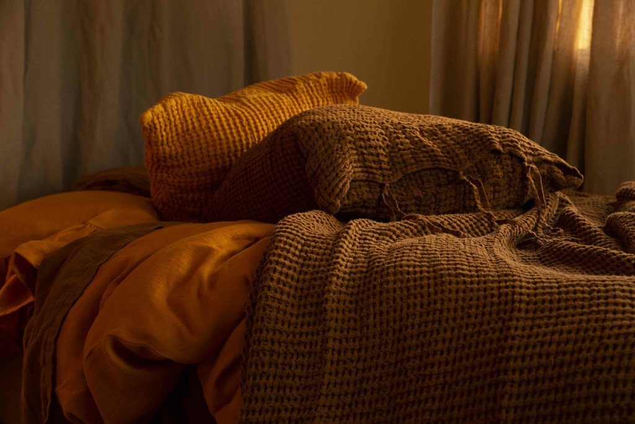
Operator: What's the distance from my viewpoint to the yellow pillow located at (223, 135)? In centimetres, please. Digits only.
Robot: 168.2
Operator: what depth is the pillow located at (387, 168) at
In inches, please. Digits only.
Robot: 54.6
